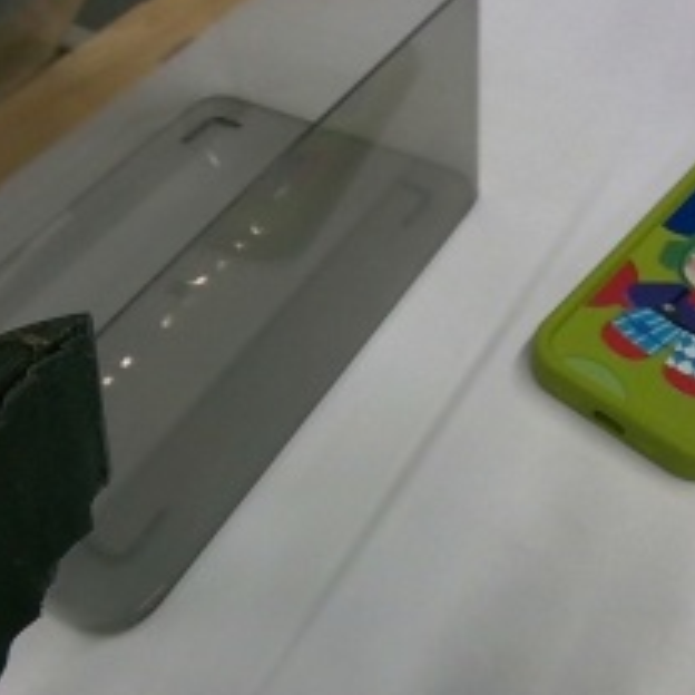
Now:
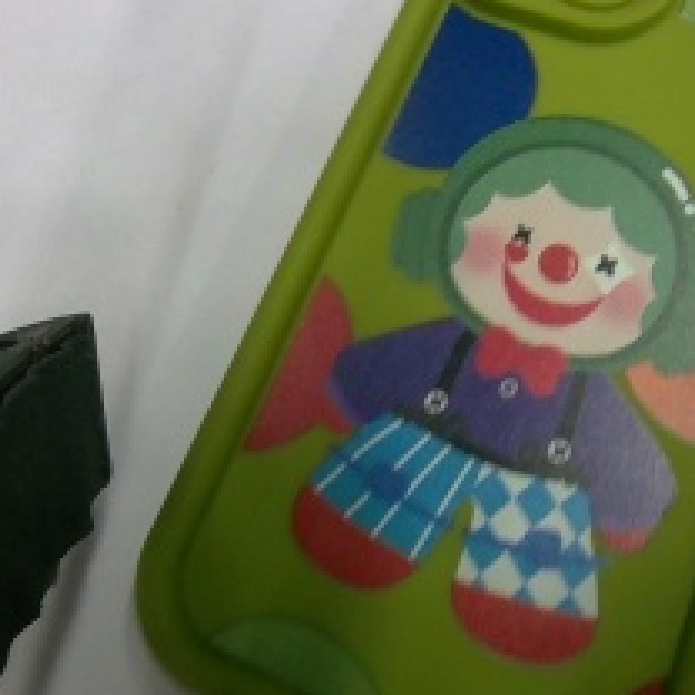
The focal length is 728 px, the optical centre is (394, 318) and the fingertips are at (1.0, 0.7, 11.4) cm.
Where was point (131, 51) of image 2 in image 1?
[551, 176]
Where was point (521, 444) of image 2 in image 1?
out of view
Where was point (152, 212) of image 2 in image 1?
[550, 232]
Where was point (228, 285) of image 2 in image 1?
[578, 265]
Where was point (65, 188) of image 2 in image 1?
[513, 217]
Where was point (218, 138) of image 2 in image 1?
[585, 213]
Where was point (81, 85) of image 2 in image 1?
[527, 184]
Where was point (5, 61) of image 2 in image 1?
[494, 170]
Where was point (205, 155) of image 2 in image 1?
[578, 218]
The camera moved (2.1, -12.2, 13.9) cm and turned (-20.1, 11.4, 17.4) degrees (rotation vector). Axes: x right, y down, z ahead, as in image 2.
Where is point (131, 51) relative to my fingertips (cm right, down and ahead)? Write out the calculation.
Match in image 1: (551, 176)
Lens distortion: small
Without the rotation = (551, 176) rotated by (20.1, -11.4, -17.4) degrees = (319, -138)
Parallax in y = -138 - 51 = -189 px
Pixels from centre = -138 - 318 = -456 px
Depth = (focal length · move down - pixels from centre · move ahead) / parallax = (728 · (-12.2) - (-456) · 13.9) / (-189) = (-8881.6 - (-6338.4)) / (-189) = -2543.2 / (-189) = 13.5 cm
Right of the camera = (x - centre x) · depth / focal length = (131 - 394) · 13.5 / 728 = -4.9 cm
Down from the camera = (y - centre y) · depth / focal length = (51 - 318) · 13.5 / 728 = -5.0 cm
Offset = (right, down, depth) - fingertips = (-4.9, -5.0, 13.5) - (1.0, 0.7, 11.4) = (-5.9, -5.7, 2.1) cm
If I closed now, would that point be between the fingertips? no
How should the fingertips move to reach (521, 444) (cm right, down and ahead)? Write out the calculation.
Match in image 1: out of view, so can't triangulate
Depth by eye ≈ 9.9 cm
Right of the camera = (x - centre x) · depth / focal length = (521 - 394) · 9.9 / 728 = 1.7 cm
Down from the camera = (y - centre y) · depth / focal length = (444 - 318) · 9.9 / 728 = 1.7 cm
Offset = (right, down, depth) - fingertips = (1.7, 1.7, 9.9) - (1.0, 0.7, 11.4) = (0.7, 1.0, -1.5) cm
If I closed now, would that point be between the fingertips? yes
